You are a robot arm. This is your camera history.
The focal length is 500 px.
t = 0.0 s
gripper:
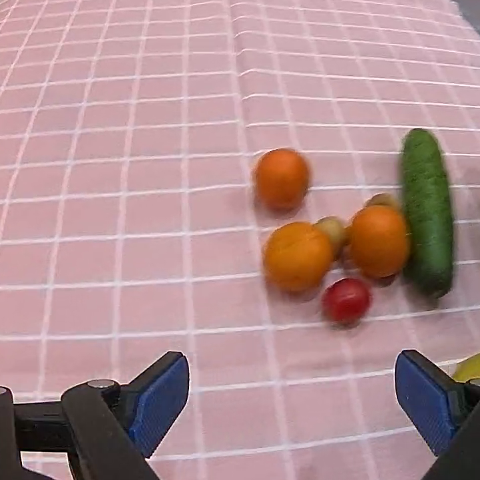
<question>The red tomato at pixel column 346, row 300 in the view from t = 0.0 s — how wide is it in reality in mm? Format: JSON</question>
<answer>{"estimate_mm": 33}</answer>
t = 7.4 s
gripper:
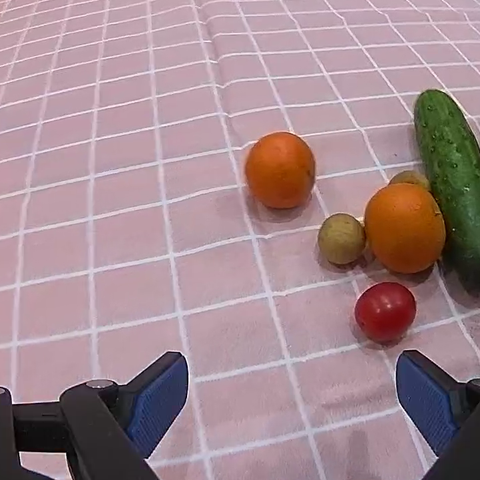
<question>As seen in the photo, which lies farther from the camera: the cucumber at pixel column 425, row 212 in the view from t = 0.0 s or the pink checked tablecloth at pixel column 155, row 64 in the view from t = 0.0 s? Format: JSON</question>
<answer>{"estimate": "pink checked tablecloth"}</answer>
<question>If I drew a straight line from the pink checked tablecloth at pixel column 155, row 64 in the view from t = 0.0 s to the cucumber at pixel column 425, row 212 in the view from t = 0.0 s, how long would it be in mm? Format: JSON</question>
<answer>{"estimate_mm": 298}</answer>
